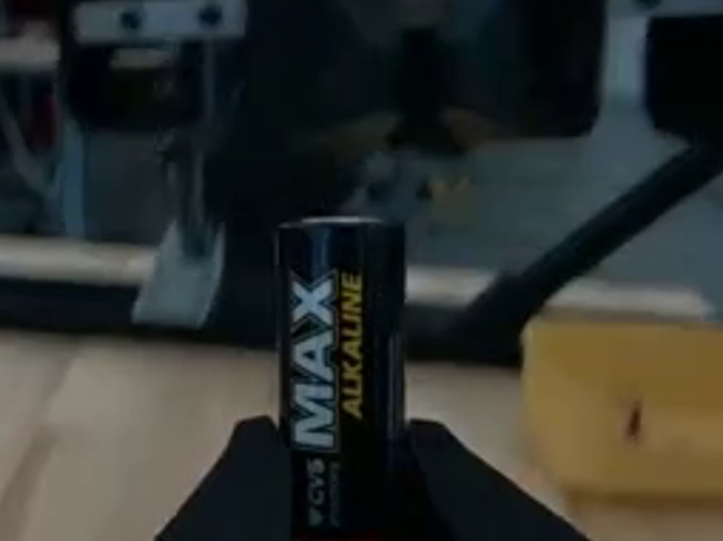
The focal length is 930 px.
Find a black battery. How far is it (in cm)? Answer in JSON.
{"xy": [337, 251], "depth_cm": 9.9}
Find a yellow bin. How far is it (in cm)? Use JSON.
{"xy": [678, 408], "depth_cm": 54.7}
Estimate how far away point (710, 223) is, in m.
3.93
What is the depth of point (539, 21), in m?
0.20
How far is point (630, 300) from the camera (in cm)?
73.8
